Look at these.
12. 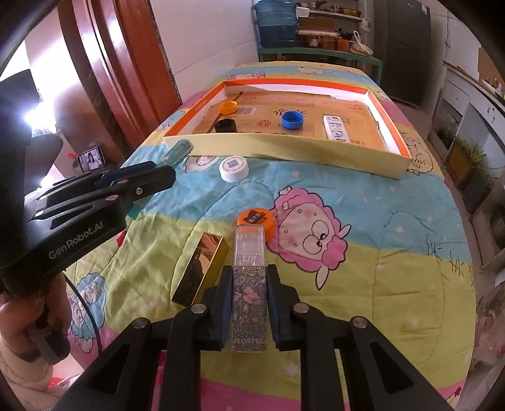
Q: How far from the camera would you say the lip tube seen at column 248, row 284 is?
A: It's about 11.1 centimetres away.
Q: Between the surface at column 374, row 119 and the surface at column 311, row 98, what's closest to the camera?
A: The surface at column 374, row 119, I think.
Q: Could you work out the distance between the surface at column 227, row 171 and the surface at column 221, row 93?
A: I get 25.3 centimetres.
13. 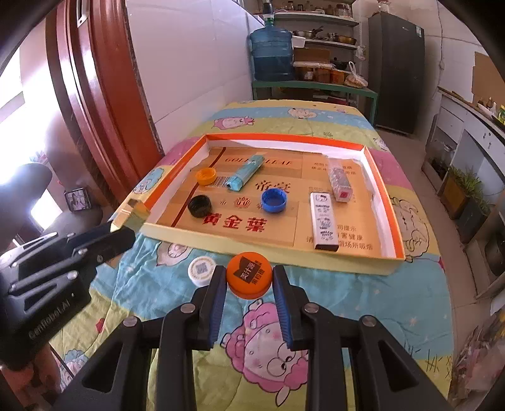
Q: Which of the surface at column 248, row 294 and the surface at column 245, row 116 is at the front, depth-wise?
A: The surface at column 248, row 294 is in front.
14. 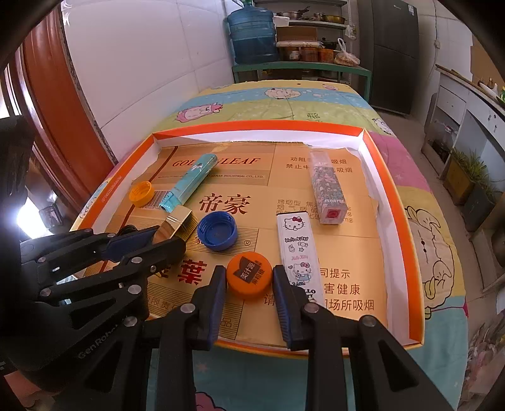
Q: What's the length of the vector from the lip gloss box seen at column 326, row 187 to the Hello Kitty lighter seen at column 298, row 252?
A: Looks like 6.1 centimetres.
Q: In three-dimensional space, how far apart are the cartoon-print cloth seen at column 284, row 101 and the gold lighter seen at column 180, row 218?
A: About 33.8 centimetres apart.
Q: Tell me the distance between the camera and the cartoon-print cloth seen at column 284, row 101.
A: Close to 34.4 centimetres.
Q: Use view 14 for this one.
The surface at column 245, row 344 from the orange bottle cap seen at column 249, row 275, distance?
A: approx 4.5 centimetres
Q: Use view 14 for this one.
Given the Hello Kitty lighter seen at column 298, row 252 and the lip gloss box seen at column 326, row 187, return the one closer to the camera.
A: The Hello Kitty lighter sits closer.
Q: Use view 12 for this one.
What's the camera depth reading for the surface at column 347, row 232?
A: I'd estimate 14.8 centimetres.
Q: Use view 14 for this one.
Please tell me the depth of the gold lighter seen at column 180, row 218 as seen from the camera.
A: Around 15.0 centimetres.
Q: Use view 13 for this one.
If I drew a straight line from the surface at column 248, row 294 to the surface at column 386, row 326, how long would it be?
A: Somewhere around 13.9 centimetres.
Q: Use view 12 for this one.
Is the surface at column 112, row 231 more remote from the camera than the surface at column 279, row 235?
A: no
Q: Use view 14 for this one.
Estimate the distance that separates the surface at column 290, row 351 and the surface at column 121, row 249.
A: Around 13.1 centimetres, point to point.
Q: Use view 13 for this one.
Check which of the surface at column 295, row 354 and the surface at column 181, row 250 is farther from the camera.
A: Looks like the surface at column 181, row 250.
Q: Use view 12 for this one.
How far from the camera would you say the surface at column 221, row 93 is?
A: About 33.2 centimetres.
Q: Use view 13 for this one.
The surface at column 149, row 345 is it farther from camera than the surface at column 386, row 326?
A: no
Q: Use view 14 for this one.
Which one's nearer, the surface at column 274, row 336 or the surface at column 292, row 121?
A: The surface at column 274, row 336 is in front.
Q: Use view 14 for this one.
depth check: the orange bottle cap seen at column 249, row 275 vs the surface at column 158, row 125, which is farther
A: The surface at column 158, row 125, I'd say.
